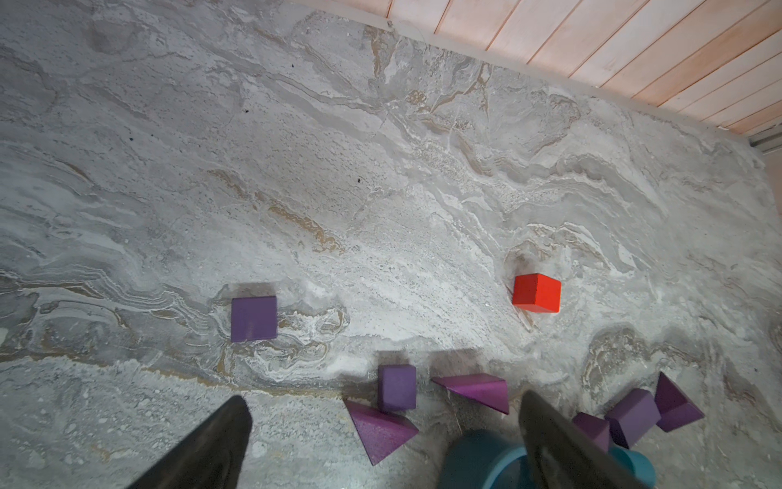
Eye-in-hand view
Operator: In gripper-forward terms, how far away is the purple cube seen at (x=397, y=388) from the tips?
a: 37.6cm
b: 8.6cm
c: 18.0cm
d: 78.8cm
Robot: b: 8.6cm
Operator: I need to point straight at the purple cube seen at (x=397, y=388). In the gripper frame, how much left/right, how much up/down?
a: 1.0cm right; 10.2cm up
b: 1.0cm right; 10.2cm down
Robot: b: 1.0cm right; 10.2cm down
